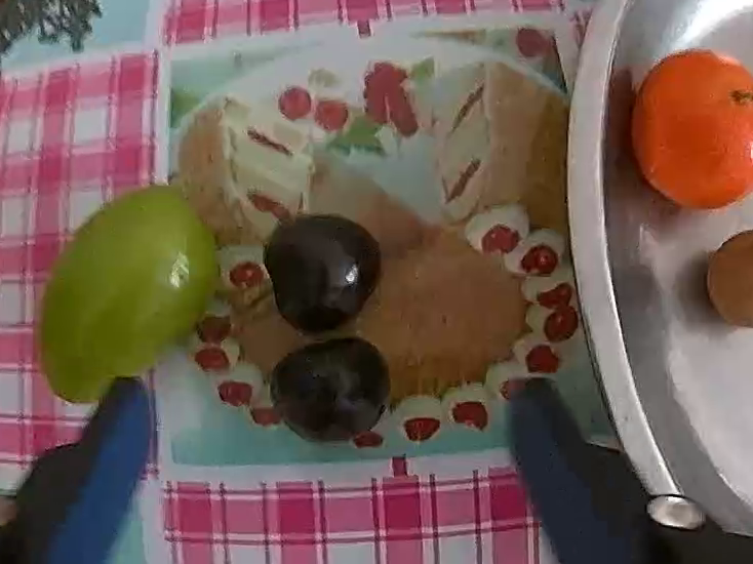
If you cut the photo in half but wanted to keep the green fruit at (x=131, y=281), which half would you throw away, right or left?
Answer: Right.
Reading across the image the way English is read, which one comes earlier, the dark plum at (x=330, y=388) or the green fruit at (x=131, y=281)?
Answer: The green fruit.
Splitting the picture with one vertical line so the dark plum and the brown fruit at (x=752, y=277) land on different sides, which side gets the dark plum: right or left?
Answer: Left.
